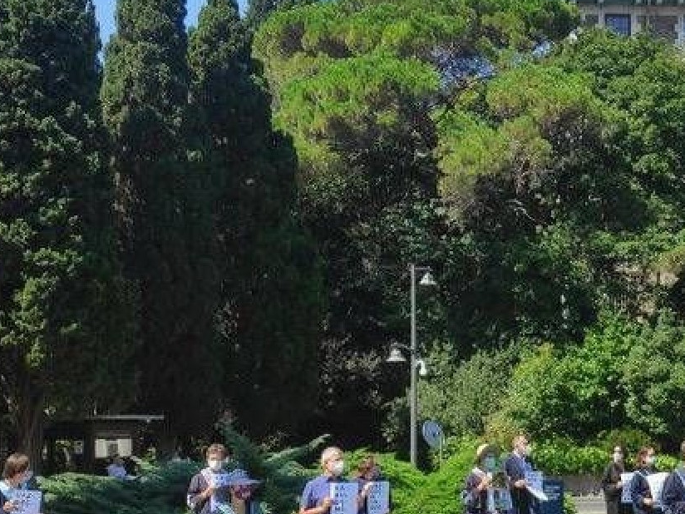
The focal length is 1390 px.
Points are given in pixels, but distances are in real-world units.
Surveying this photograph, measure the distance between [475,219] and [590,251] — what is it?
13.4ft

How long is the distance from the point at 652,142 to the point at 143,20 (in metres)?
19.1

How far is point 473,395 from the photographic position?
42261 mm

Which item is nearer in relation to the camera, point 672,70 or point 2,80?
point 2,80

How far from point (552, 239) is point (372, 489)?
30052 millimetres

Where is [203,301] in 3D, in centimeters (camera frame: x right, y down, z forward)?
(-378, 121, 3807)

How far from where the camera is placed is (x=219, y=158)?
41.2m

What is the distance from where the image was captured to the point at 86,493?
2168 centimetres

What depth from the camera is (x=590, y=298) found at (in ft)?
148

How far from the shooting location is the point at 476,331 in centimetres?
4583

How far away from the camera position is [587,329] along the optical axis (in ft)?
144

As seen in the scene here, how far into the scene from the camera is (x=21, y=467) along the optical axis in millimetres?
12746

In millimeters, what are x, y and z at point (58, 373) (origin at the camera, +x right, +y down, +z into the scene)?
(-6168, 2526, 30495)

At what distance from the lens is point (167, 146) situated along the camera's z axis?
38.4 m

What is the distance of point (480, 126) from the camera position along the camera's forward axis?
46194mm

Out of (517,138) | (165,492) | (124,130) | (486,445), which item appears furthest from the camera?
(517,138)

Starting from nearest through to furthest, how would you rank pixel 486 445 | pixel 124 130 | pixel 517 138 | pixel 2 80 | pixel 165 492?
pixel 486 445 → pixel 165 492 → pixel 2 80 → pixel 124 130 → pixel 517 138

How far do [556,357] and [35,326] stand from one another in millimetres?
18178

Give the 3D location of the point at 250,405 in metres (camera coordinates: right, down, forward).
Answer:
(-2.72, 4.40, 41.35)

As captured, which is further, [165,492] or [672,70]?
[672,70]

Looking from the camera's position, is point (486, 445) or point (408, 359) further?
point (408, 359)

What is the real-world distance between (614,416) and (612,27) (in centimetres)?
3379

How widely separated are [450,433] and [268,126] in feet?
36.1
